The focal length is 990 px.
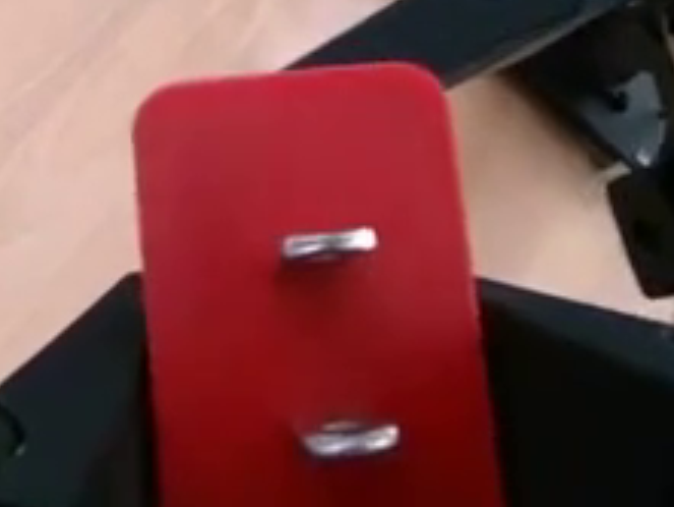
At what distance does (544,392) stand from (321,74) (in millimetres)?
32

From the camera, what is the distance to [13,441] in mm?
66

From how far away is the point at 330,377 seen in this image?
85 millimetres

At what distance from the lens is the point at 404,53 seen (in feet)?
0.413

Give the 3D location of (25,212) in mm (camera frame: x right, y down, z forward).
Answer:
(-120, -16, 373)

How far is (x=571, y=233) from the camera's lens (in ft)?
1.868

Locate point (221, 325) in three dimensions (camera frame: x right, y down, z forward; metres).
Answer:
(-0.010, 0.006, 0.084)

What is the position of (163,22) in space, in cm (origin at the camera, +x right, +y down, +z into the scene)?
(-8.1, -10.6, 44.8)

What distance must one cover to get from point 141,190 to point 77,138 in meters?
0.330

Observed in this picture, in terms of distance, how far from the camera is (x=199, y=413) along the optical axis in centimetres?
8.4

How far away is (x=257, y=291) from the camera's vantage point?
85mm

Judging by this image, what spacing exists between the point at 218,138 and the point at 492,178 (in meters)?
0.472

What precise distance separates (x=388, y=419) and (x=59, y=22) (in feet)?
1.204

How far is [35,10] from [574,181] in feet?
1.067

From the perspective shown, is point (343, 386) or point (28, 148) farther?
point (28, 148)

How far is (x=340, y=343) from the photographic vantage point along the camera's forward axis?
8.6cm

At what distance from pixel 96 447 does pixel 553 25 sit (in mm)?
88

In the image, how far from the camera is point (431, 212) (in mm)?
88

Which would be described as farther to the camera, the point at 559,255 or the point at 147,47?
the point at 559,255

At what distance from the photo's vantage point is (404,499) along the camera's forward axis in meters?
0.086

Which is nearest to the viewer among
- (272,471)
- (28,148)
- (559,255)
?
(272,471)

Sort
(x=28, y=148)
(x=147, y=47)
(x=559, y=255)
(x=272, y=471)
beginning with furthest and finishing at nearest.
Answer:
(x=559, y=255), (x=147, y=47), (x=28, y=148), (x=272, y=471)
